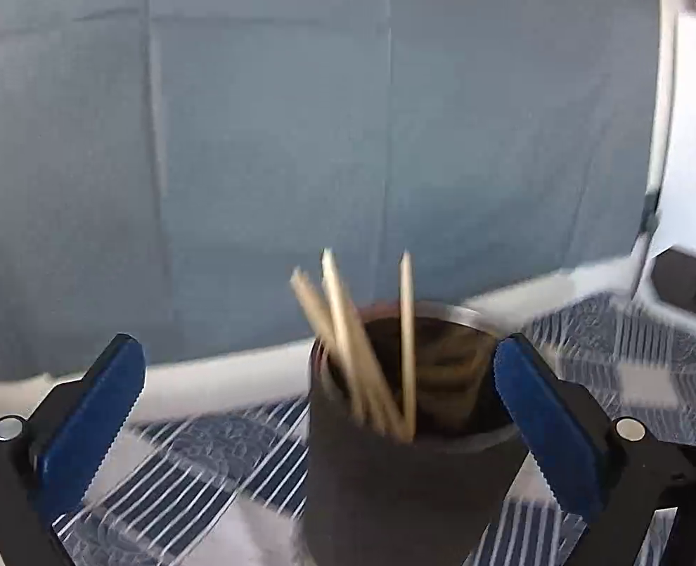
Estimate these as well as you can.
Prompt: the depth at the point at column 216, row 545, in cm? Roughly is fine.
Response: 24 cm

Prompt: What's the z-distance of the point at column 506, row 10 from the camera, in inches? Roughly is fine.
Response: 15 in

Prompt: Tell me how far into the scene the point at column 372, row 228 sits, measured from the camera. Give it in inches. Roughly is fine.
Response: 17 in

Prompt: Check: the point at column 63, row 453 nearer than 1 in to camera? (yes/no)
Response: no

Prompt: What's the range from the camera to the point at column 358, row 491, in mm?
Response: 163 mm

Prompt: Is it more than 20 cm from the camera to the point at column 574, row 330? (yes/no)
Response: yes

